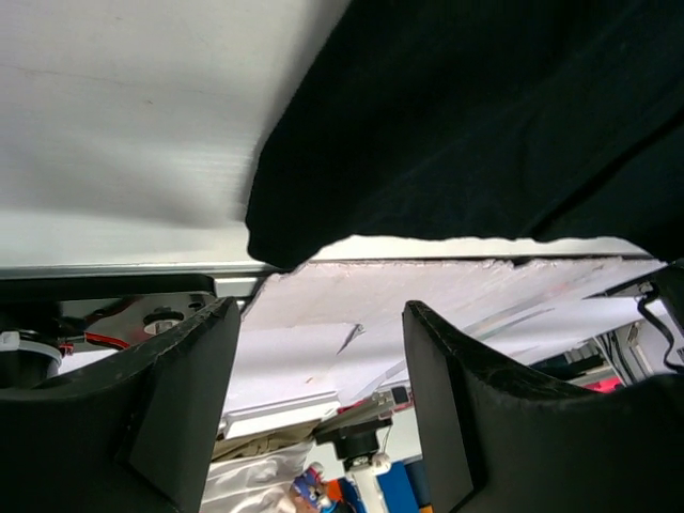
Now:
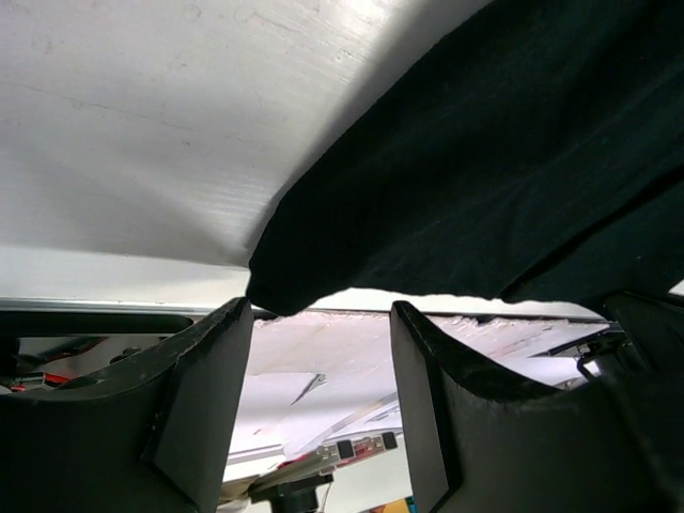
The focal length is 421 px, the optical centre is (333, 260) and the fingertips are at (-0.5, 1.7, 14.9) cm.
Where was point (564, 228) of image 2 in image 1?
[593, 154]
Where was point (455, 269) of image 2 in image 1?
[470, 210]
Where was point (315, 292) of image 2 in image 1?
[312, 243]
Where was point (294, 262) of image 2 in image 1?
[288, 214]
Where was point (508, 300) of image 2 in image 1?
[541, 239]
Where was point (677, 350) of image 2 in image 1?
out of view
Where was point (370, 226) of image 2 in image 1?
[358, 170]
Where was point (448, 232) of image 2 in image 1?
[452, 170]
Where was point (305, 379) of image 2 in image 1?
[344, 329]
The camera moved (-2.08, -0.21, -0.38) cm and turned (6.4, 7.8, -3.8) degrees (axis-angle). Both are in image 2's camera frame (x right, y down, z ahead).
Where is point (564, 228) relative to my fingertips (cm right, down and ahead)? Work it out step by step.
Same point in image 1: (593, 154)
Lens distortion: small
With the camera's turn undone = (593, 154) rotated by (-6.4, -7.8, 3.8) degrees = (520, 222)
Shift in x = 520 - 564 = -44 px
Pixels from centre = 520 - 333 = 187 px
Depth = (focal length * move right - pixels from centre * move ahead) / shift = (421 * (-2.08) - 187 * (-0.38)) / (-44) = (-875.68 - (-71.06)) / (-44) = -804.62 / (-44) = 18.3 cm
Right of the camera = (x - centre x) * depth / focal length = (564 - 333) * 18.3 / 421 = 10.0 cm
Down from the camera = (y - centre y) * depth / focal length = (228 - 260) * 18.3 / 421 = -1.4 cm
Offset = (right, down, depth) - fingertips = (10.0, -1.4, 18.3) - (-0.5, 1.7, 14.9) = (10.5, -3.1, 3.4) cm
Between the fingers? no
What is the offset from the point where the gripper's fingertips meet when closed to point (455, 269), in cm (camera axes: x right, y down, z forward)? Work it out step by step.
Same point in image 1: (470, 210)
Lens distortion: small
With the camera's turn undone = (470, 210) rotated by (-6.4, -7.8, 3.8) degrees = (410, 265)
Shift in x = 410 - 455 = -45 px
Pixels from centre = 410 - 333 = 77 px
Depth = (focal length * move right - pixels from centre * move ahead) / shift = (421 * (-2.08) - 77 * (-0.38)) / (-45) = (-875.68 - (-29.26)) / (-45) = -846.42 / (-45) = 18.8 cm
Right of the camera = (x - centre x) * depth / focal length = (455 - 333) * 18.8 / 421 = 5.4 cm
Down from the camera = (y - centre y) * depth / focal length = (269 - 260) * 18.8 / 421 = 0.4 cm
Offset = (right, down, depth) - fingertips = (5.4, 0.4, 18.8) - (-0.5, 1.7, 14.9) = (5.9, -1.3, 3.9) cm
Between the fingers? no
